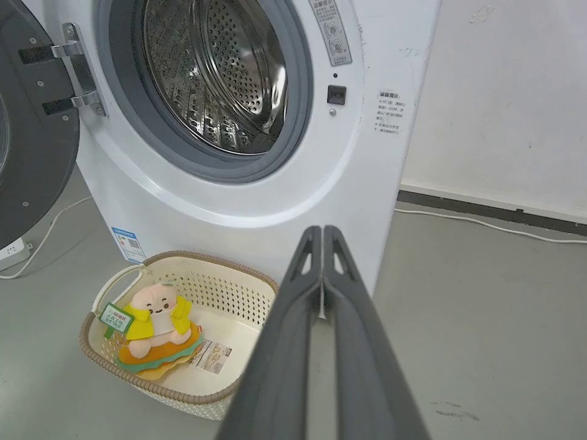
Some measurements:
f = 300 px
The image puts pixel (236, 173) at a depth of fifty centimetres.
Looking at pixel (173, 209) and pixel (36, 58), the camera sits closer to pixel (36, 58).
The estimated depth of pixel (82, 156) from the camera is fifty-nine centimetres.
The distance from the camera to pixel (116, 132) is fifty-four centimetres.
Relative to the camera, pixel (512, 368) sits at a depth of fifty-six centimetres.
The distance of pixel (116, 132) from pixel (82, 156) is about eleven centimetres.
Pixel (173, 209) lies at a distance from pixel (36, 58) of about twenty-nine centimetres.
